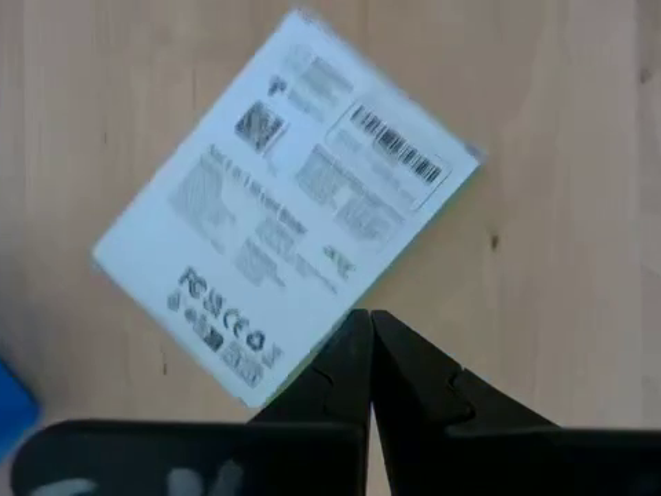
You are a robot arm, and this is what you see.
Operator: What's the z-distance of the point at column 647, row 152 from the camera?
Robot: Around 0.160 m.
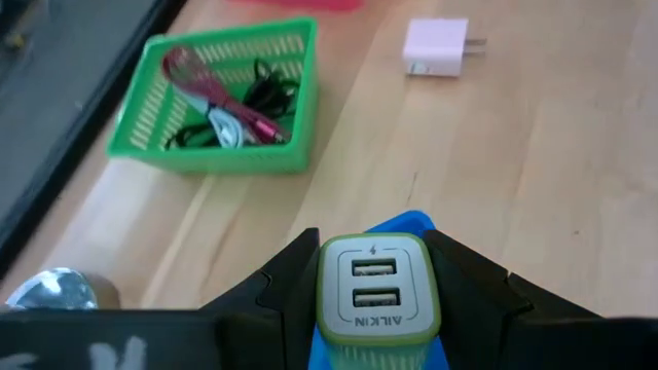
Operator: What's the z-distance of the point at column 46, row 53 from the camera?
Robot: Around 1.916 m.
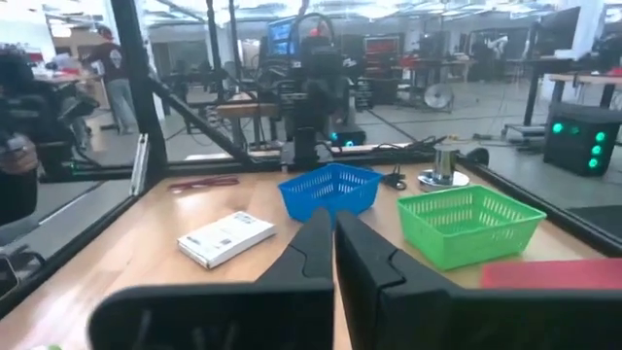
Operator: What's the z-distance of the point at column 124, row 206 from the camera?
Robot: Around 0.600 m.
